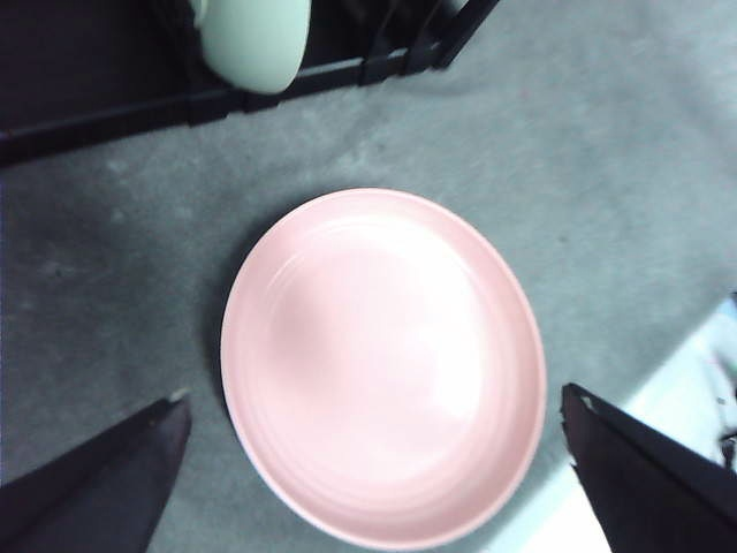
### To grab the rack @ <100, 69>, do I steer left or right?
left

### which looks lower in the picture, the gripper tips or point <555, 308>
In the picture, the gripper tips appear lower than point <555, 308>.

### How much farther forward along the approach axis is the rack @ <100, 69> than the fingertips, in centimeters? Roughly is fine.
That'd be 22 centimeters.

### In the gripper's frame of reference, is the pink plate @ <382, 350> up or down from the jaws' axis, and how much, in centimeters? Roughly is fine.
Go 8 centimeters down.

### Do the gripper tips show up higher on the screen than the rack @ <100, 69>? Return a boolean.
False.

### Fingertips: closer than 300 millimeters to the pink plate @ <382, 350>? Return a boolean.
true

